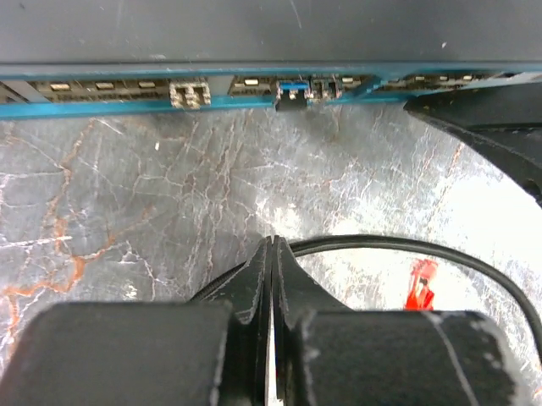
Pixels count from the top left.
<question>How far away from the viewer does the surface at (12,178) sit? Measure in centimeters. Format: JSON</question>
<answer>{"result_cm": 13.2}</answer>
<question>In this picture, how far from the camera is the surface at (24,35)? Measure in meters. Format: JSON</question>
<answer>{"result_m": 0.096}</answer>
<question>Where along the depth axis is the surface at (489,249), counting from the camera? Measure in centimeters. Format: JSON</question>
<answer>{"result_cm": 19.8}</answer>
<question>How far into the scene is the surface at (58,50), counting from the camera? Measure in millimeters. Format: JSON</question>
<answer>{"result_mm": 98}</answer>
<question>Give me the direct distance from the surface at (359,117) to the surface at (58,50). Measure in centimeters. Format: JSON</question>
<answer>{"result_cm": 13.3}</answer>
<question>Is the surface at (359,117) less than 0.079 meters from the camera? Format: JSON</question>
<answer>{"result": false}</answer>
